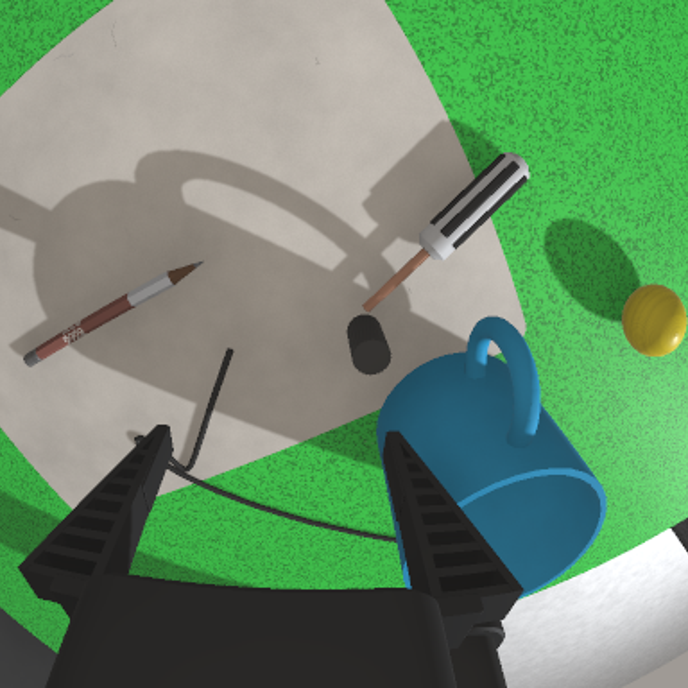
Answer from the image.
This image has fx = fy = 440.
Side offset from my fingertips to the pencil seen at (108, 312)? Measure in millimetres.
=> Best guess: 87 mm to the left.
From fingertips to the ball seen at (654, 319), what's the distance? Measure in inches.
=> Something like 7.7 in.
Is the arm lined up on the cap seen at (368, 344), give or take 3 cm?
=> nope
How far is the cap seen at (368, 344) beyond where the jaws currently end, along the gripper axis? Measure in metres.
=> That'd be 0.030 m.
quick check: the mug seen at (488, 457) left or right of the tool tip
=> Looks like right.
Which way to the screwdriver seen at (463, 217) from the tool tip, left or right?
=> Right for the screwdriver seen at (463, 217).
